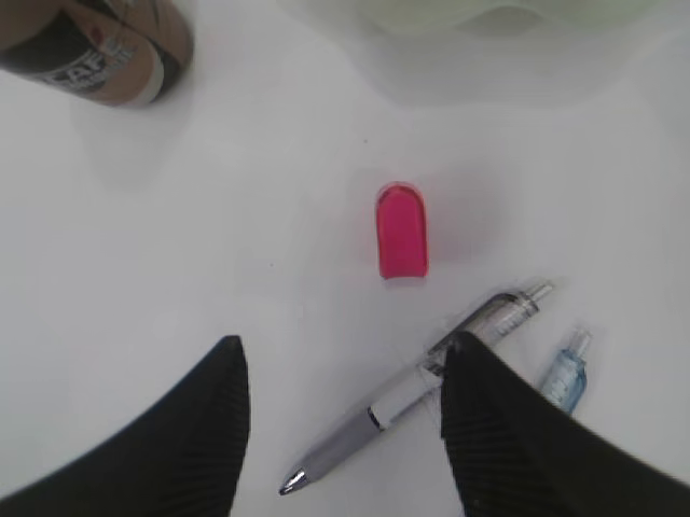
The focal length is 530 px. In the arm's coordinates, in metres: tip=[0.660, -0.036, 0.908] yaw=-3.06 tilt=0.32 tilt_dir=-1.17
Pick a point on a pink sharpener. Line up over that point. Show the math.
Pink sharpener: pixel (401, 215)
Going straight down, the gripper lands at: (364, 263)
Error right in the image: about 0.015 m
Error up in the image: about 0.024 m
Image right, in the arm's axes = (cos(yaw), sin(yaw)) = (cos(-3.06), sin(-3.06)) = (-0.997, -0.082)
Image up, in the arm's axes = (-sin(yaw), cos(yaw)) = (0.082, -0.997)
Move = error right * image right + error up * image up = 0.015 * (-0.997, -0.082) + 0.024 * (0.082, -0.997) = (-0.013, -0.025) m
New position = tip + move = (0.660, -0.036) + (-0.013, -0.025) = (0.647, -0.061) m
Distance to move = sqrt((-0.013)^2 + (-0.025)^2) = 0.028 m
Lined up already (within 0.02 m)? 0.028 >= 0.02, so no
